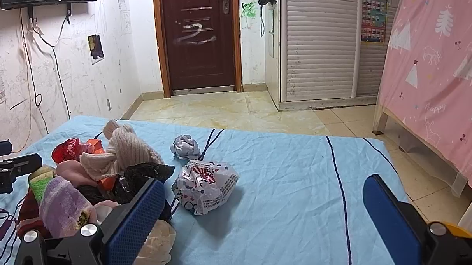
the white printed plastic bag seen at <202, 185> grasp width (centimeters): 5.3
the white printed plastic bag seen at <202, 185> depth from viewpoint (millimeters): 197
